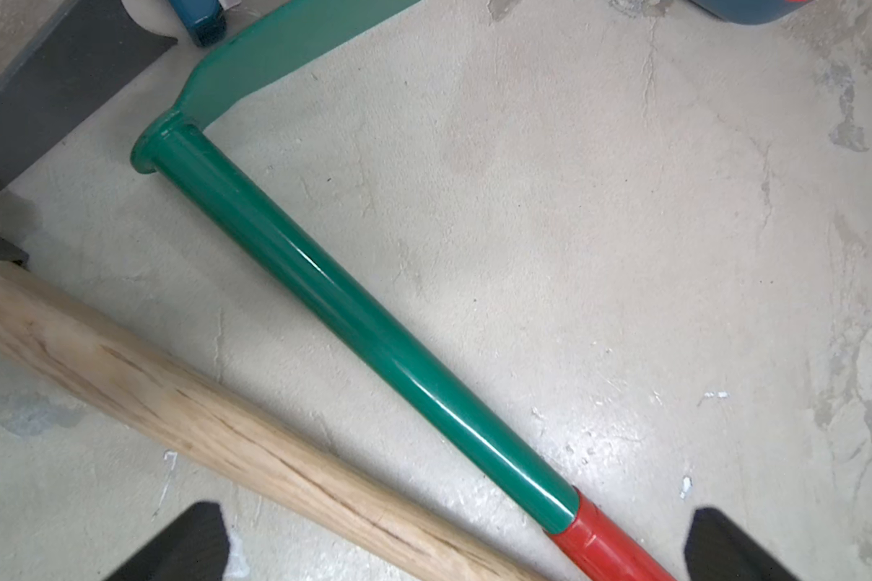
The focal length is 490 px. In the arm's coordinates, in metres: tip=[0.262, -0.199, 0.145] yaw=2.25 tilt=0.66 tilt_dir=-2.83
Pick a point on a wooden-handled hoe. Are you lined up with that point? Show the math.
Wooden-handled hoe: at (211, 421)
Where the gripper would land, going straight down: (384, 417)
Offset right in the picture ~ -0.067 m
Offset up in the picture ~ 0.005 m
Picture right, in the arm's axes = (cos(yaw), sin(yaw)) = (cos(2.25), sin(2.25)) = (-0.628, 0.778)
Picture up, in the arm's axes = (-sin(yaw), cos(yaw)) = (-0.778, -0.628)
Move = offset right * picture right + offset up * picture up = -0.067 * (-0.628, 0.778) + 0.005 * (-0.778, -0.628) = (0.038, -0.055) m
Target = tip + move = (0.262, -0.199) + (0.038, -0.055) = (0.300, -0.254) m
Distance to move = sqrt(0.038**2 + (-0.055)**2) = 0.067 m
Lined up (within 0.02 m)? 0.067 >= 0.02, so no
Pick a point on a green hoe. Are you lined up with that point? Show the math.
Green hoe: at (346, 316)
Where the gripper would land, going straight down: (384, 417)
Offset right in the picture ~ -0.019 m
Offset up in the picture ~ 0.041 m
Picture right, in the arm's axes = (cos(yaw), sin(yaw)) = (cos(2.25), sin(2.25)) = (-0.628, 0.778)
Picture up, in the arm's axes = (-sin(yaw), cos(yaw)) = (-0.778, -0.628)
Move = offset right * picture right + offset up * picture up = -0.019 * (-0.628, 0.778) + 0.041 * (-0.778, -0.628) = (-0.020, -0.041) m
Target = tip + move = (0.262, -0.199) + (-0.020, -0.041) = (0.242, -0.240) m
Distance to move = sqrt((-0.020)**2 + (-0.041)**2) = 0.046 m
Lined up (within 0.02 m)? 0.046 >= 0.02, so no
